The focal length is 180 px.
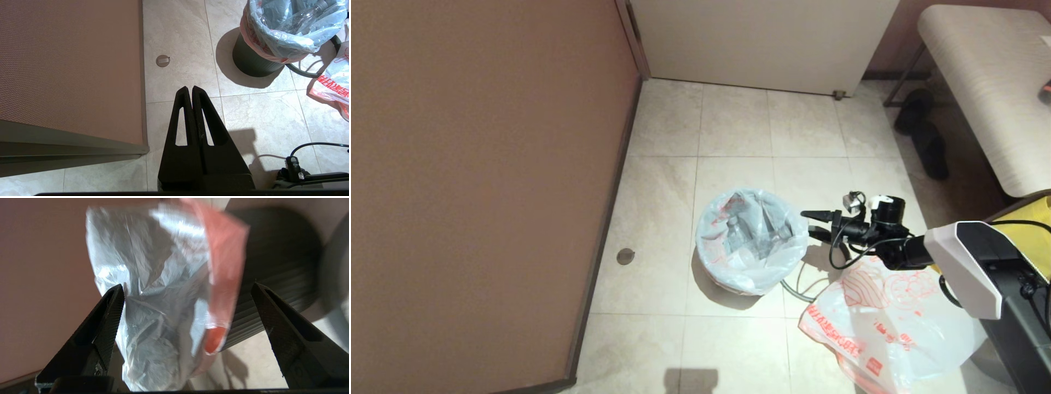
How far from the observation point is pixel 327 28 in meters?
0.455

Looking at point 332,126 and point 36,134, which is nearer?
point 36,134

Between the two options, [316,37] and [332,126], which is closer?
[316,37]

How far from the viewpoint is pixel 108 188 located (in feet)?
2.084

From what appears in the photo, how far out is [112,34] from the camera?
408mm

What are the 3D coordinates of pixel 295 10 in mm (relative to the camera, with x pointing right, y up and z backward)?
(381, 284, -555)

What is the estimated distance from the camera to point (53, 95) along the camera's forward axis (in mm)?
198

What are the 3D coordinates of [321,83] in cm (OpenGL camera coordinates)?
(56.2, 6.5, -67.2)

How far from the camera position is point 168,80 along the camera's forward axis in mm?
745

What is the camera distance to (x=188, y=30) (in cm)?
83.6

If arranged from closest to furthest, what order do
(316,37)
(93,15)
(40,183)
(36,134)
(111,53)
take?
(36,134) < (93,15) < (111,53) < (316,37) < (40,183)

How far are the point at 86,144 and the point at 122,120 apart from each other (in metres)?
0.183

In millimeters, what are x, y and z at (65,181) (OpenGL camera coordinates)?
(-391, -294, -640)

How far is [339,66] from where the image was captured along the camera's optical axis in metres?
0.647

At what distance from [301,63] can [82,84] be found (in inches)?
33.82

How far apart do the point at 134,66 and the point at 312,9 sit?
543mm

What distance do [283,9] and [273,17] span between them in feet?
0.119

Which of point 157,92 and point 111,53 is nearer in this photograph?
point 111,53

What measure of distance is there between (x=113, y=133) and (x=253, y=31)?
1.473ft

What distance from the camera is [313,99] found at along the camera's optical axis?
2.313 feet

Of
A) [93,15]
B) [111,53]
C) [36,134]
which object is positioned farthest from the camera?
[111,53]

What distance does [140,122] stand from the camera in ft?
1.954

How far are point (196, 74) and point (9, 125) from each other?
2.205 ft
